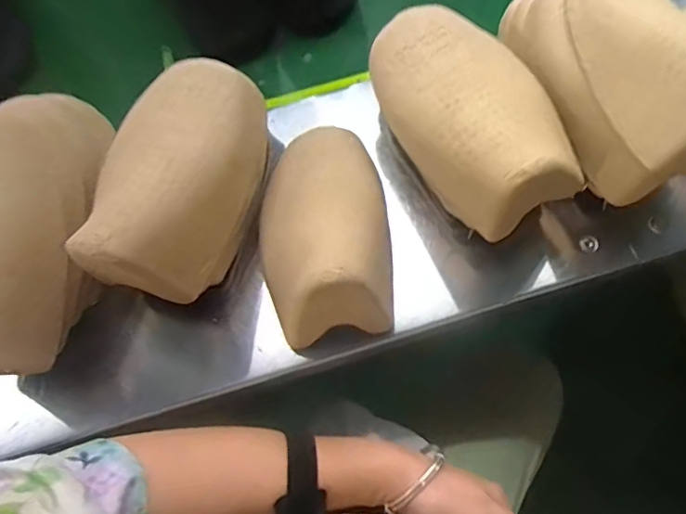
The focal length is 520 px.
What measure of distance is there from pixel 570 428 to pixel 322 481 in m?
0.87

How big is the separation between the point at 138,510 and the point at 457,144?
30.5 cm

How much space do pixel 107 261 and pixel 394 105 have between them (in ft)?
0.72

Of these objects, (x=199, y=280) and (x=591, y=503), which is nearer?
(x=199, y=280)

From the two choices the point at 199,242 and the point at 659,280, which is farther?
the point at 659,280

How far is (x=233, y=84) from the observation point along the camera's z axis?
1.272 ft

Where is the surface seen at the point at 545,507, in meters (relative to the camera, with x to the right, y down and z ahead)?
(0.406, 0.502, 1.022)

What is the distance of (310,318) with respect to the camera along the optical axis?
360 mm

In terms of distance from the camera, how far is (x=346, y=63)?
0.55 m

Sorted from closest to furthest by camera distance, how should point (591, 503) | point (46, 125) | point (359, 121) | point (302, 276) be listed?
1. point (302, 276)
2. point (46, 125)
3. point (359, 121)
4. point (591, 503)

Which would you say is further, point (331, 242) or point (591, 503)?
point (591, 503)

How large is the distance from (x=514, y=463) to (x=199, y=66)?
0.48m

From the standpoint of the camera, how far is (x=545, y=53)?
1.263 feet

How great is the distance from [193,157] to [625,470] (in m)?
1.05

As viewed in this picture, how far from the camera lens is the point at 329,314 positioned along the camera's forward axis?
35.6 centimetres

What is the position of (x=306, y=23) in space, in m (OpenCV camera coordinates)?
(-0.037, -0.241, 0.545)

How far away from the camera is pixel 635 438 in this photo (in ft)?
3.33

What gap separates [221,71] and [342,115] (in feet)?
0.52

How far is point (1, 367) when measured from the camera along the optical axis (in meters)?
0.35

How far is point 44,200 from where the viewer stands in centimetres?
36.8

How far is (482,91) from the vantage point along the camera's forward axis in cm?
34.8

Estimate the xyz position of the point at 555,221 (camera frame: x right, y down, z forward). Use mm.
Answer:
(187, -31, 447)

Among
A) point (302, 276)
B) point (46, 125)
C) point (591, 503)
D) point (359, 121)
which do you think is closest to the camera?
point (302, 276)
